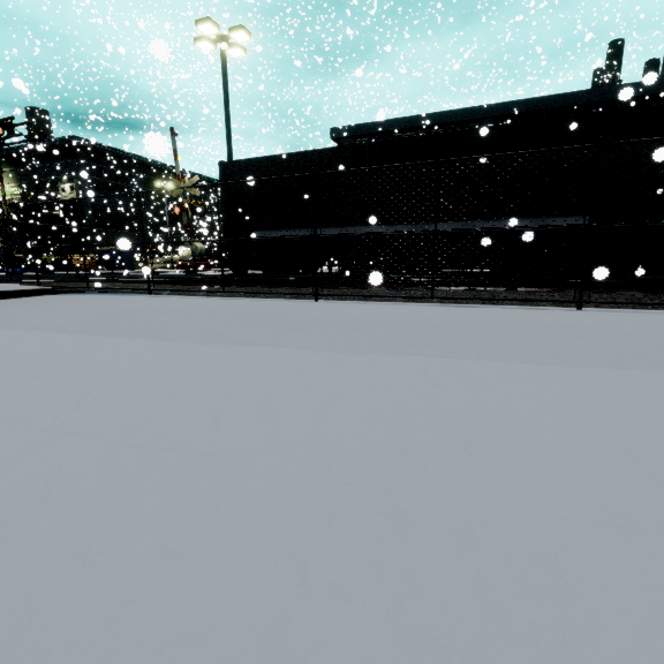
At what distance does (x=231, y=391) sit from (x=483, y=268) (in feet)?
54.0

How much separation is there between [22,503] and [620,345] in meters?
4.00

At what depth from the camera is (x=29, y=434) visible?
116 centimetres

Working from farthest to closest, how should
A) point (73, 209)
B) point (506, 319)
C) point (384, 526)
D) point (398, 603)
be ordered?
point (73, 209) → point (506, 319) → point (384, 526) → point (398, 603)

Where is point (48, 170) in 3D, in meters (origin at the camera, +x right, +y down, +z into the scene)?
(-33.92, -19.32, 45.89)

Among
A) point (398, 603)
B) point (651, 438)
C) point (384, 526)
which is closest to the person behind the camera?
point (398, 603)

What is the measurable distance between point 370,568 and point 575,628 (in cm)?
30

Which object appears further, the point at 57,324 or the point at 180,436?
the point at 57,324

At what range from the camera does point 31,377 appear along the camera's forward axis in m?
1.74

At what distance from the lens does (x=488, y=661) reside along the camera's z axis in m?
0.45

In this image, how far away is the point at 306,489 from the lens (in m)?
0.83

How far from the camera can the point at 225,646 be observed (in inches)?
19.2

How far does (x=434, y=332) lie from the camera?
12.6 feet

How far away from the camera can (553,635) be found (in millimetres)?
495

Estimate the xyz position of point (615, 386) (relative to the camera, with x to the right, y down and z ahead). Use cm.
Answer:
(116, 23, 147)

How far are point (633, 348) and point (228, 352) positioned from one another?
3327mm

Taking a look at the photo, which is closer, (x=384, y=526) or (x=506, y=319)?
(x=384, y=526)

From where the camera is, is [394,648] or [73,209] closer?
[394,648]

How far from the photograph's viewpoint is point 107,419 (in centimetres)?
123

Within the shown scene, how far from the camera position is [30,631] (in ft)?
1.70

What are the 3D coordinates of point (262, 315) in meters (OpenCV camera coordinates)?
(-0.91, -0.21, 4.89)

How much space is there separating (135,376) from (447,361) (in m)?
1.52

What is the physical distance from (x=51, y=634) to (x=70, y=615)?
0.11 feet
